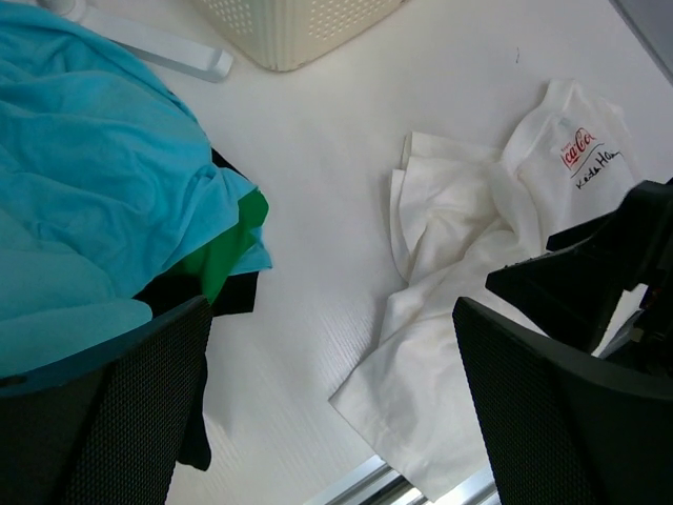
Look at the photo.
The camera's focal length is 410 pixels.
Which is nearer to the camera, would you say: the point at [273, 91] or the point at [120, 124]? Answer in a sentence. Between the point at [273, 91] and the point at [120, 124], the one that comes first in depth is the point at [120, 124].
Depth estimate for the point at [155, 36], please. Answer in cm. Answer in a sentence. The image puts the point at [155, 36] at a depth of 43.3 cm.
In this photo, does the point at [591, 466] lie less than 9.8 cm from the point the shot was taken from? Yes
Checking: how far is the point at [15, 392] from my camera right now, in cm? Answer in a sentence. Seen from the camera, the point at [15, 392] lies at a depth of 6.6 cm.
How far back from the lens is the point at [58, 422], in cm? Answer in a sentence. The point at [58, 422] appears at a camera distance of 6.9 cm.
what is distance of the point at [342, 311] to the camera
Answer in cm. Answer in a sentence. The point at [342, 311] has a depth from the camera of 41.7 cm.
